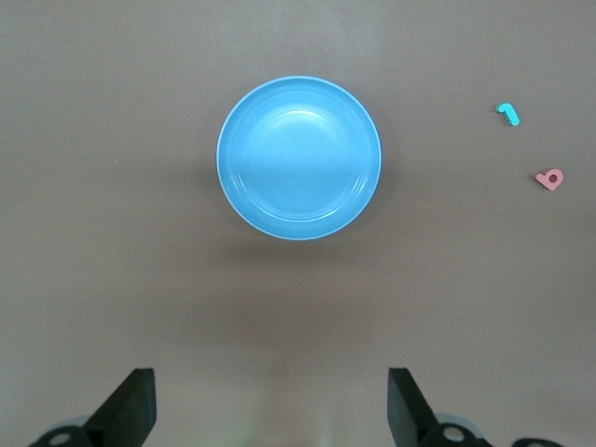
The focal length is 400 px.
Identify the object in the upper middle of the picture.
It is a plate.
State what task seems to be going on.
Unclear, possibly tabletop pick-and-place
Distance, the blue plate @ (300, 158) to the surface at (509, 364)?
As the crow flies, the blue plate @ (300, 158) to the surface at (509, 364) is 17.5 inches.
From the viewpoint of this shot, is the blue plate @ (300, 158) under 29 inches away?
Yes
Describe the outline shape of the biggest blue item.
It is round, like a circle.
